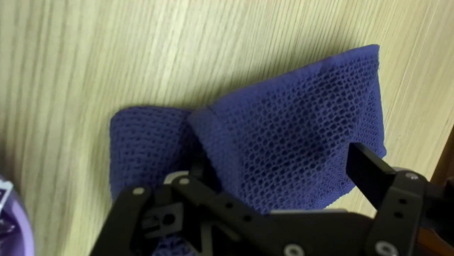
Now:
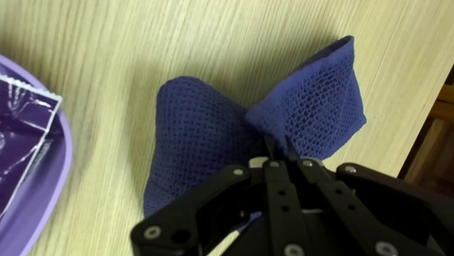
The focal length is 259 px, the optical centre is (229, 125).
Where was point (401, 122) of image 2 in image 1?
[425, 141]
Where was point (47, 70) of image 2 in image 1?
[0, 138]
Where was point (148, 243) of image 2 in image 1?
on the gripper
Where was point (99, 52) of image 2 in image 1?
[69, 108]
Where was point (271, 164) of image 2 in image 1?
on the gripper
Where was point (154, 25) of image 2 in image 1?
[138, 67]
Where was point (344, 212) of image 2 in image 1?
on the gripper
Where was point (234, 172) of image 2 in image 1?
on the gripper
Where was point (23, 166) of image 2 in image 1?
out of view
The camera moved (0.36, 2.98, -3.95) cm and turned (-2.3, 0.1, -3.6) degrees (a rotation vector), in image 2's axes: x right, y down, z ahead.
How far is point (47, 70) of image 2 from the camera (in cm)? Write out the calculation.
In image 1: (0, 138)
Lens distortion: small
With the camera's turn undone = (0, 138) rotated by (2.3, -0.1, 3.6) degrees = (-1, 113)
Disparity in x = -1 - 47 = -48 px
Pixels from centre = -1 - 229 = -230 px
Depth = (focal length × move right - pixels from centre × move ahead) / disparity = (259 × 0.36 - (-230) × (-3.95)) / (-48) = (93.24 - 908.5) / (-48) = -815.26 / (-48) = 17.0 cm
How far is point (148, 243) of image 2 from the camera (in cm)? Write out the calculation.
In image 1: it moves with the camera, so can't triangulate
Depth ≈ 7.9 cm
